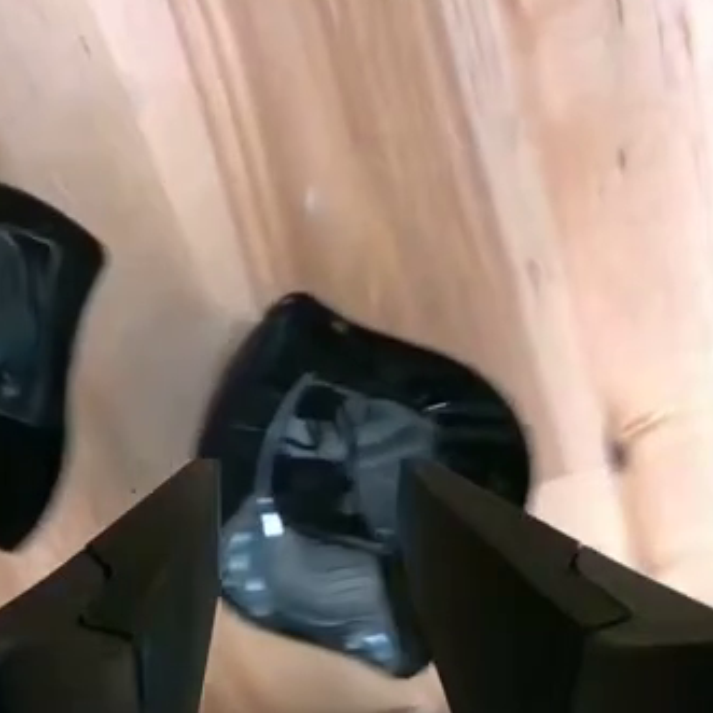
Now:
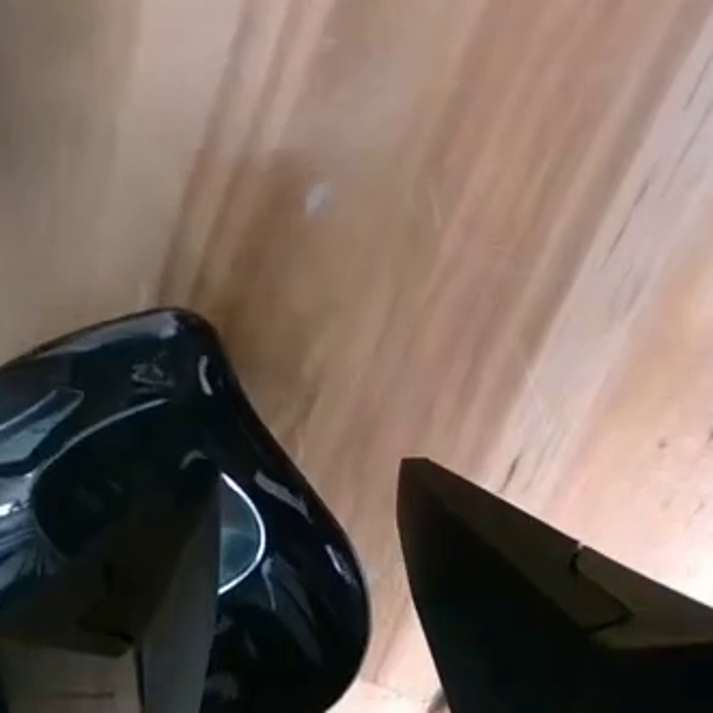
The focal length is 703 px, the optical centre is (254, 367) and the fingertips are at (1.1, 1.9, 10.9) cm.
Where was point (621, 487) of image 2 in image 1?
[600, 234]
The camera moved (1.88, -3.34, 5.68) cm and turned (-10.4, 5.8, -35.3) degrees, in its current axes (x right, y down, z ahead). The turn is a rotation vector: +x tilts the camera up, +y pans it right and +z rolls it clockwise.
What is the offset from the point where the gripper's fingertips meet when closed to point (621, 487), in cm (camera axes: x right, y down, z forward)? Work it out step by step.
Match in image 1: (600, 234)
Lens distortion: small
Without the rotation = (600, 234) rotated by (10.4, -5.8, 35.3) degrees = (576, 317)
Disparity in y = 317 − 487 = -170 px
Pixels from centre = 317 − 367 = -50 px
Depth = (focal length × move down − pixels from centre × move ahead) / disparity = (703 × (-3.34) − (-50) × 5.68) / (-170) = (-2348.02 − (-284)) / (-170) = -2064.02 / (-170) = 12.1 cm
Right of the camera = (x − centre x) × depth / focal length = (621 − 254) × 12.1 / 703 = 6.3 cm
Down from the camera = (y − centre y) × depth / focal length = (487 − 367) × 12.1 / 703 = 2.1 cm
From the fingertips = (right, down, depth) − fingertips = (6.3, 2.1, 12.1) − (1.1, 1.9, 10.9) = (5.2, 0.2, 1.2) cm
Would closing now pinch that exact spot? no
